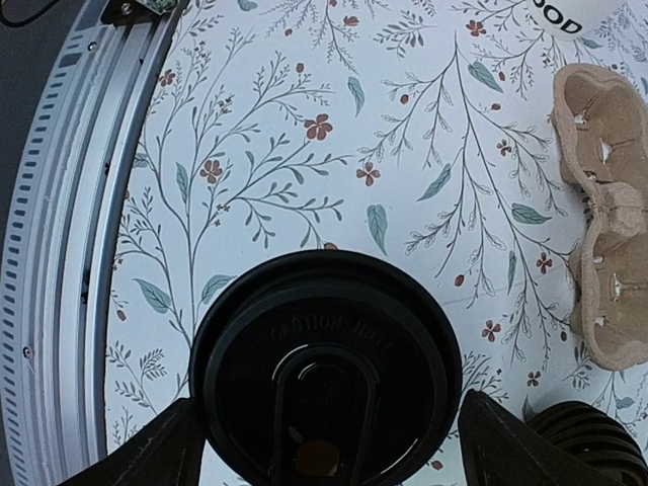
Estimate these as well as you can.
What distance separates the surface at (94, 320) from the camera? Answer in a sentence.

The camera is 8.3 inches from the surface at (94, 320).

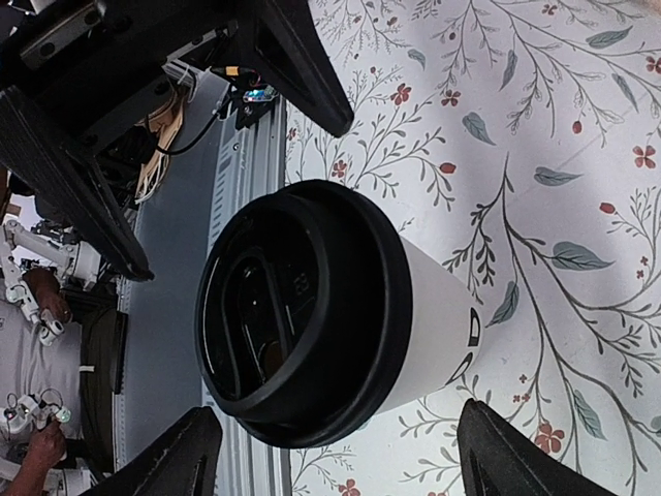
What distance separates the surface at (304, 461) from the camera? Answer in a sentence.

The camera is 8.8 inches from the surface at (304, 461).

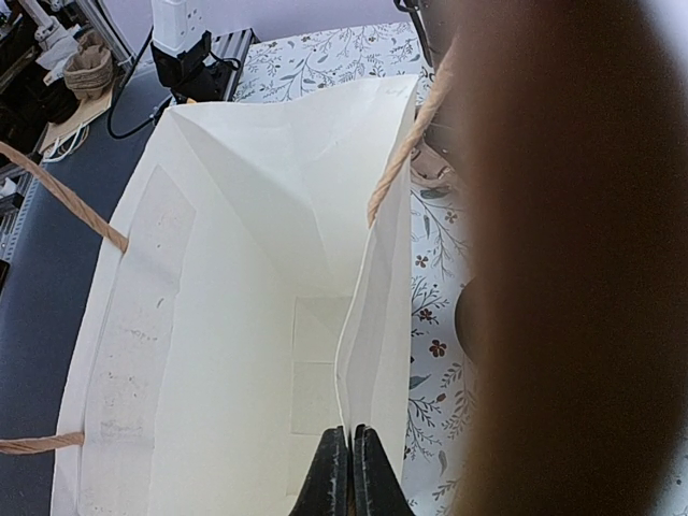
What distance separates the surface at (106, 175) from the camera? Answer in a sentence.

The camera is 20.8 inches from the surface at (106, 175).

